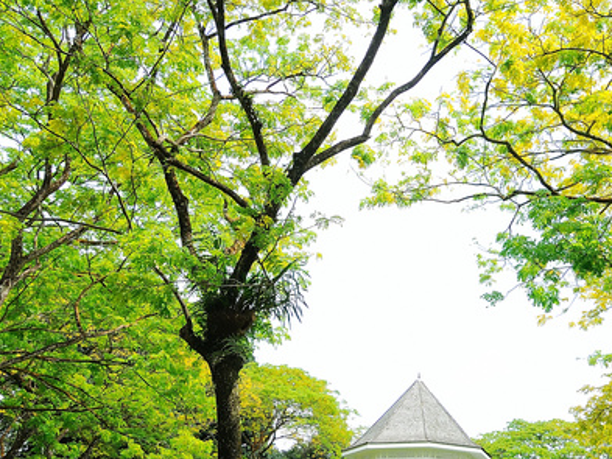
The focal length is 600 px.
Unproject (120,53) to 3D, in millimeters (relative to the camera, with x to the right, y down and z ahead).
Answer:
(-2108, -2105, 7969)

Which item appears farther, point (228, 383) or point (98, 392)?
point (98, 392)

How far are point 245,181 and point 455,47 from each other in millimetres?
3984

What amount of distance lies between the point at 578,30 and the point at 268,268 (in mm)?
5769

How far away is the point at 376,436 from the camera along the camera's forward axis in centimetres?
2341

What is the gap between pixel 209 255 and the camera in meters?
8.02

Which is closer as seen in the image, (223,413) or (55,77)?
(223,413)

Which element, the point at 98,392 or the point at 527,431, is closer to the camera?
the point at 98,392

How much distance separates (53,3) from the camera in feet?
28.0

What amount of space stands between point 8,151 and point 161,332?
474cm

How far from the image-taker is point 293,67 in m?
10.6

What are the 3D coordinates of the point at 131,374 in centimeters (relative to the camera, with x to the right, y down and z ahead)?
(-369, 325, 1454)

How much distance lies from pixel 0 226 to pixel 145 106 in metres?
3.93

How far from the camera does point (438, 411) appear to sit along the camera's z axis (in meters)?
25.3

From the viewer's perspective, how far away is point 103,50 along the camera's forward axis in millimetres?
8150

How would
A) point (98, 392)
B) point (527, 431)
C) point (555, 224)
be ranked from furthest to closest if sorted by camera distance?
1. point (527, 431)
2. point (98, 392)
3. point (555, 224)

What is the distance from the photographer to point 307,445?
1227 inches

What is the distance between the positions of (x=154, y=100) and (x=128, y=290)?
235 centimetres

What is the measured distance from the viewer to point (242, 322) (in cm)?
809

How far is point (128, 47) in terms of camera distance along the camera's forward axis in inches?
314

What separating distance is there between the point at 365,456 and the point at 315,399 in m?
3.89

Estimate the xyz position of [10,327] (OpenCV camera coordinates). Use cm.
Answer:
(-552, 193, 1323)

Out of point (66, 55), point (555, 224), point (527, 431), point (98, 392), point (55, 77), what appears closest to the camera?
point (555, 224)
